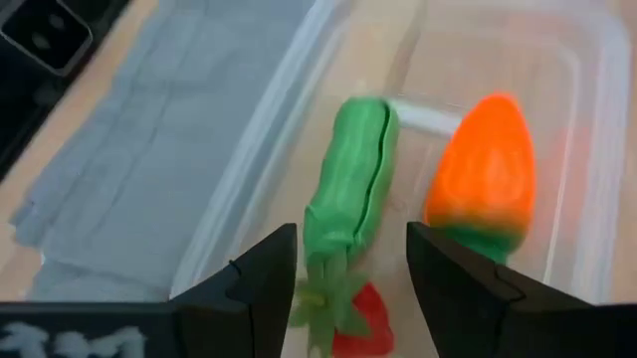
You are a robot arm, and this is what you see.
How far is the green pod at (343, 210) from the end effector fingertips (millimetres)? Return JSON.
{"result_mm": 26}
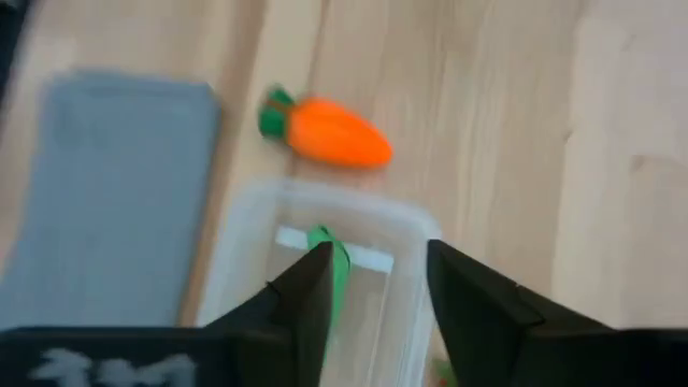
How far is the carrot at (330, 135) from the end effector fingertips (millimetres)? Return JSON.
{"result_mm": 126}
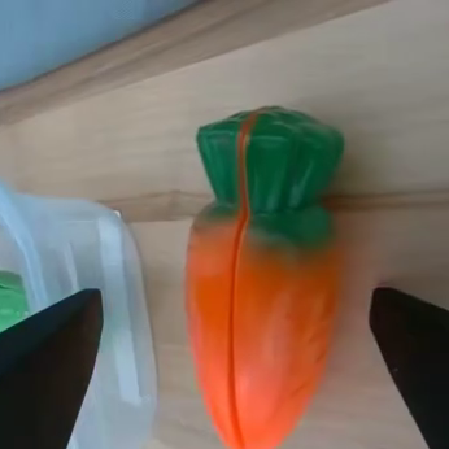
How far is the carrot at (262, 254) from the end effector fingertips (millimetres)? Return JSON.
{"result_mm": 29}
